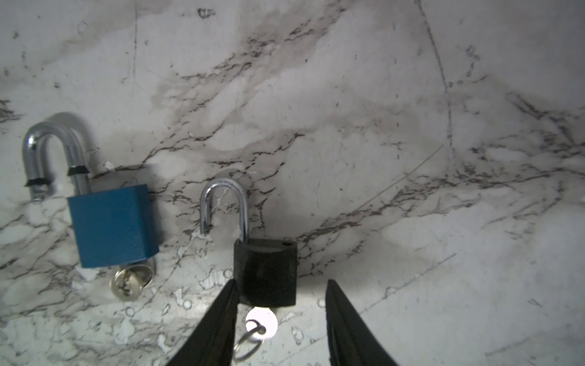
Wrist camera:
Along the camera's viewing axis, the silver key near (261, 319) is 4.4 in out.
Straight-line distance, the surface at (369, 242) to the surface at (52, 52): 7.5 in.
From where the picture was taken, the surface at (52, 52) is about 4.2 in away.
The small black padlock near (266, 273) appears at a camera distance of 3.8 in.
